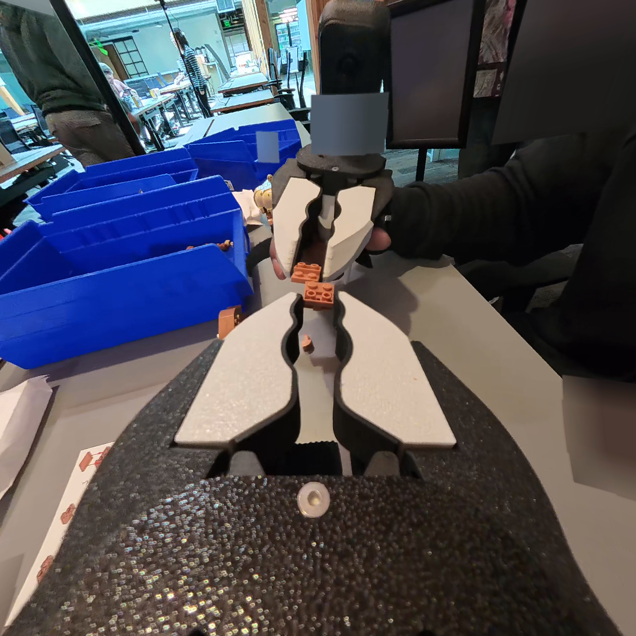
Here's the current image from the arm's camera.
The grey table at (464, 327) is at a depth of 0.268 m.
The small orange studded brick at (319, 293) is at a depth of 0.142 m.
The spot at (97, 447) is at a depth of 0.232 m.
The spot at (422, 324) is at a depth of 0.278 m.
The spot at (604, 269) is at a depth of 0.245 m.
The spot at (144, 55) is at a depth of 4.827 m.
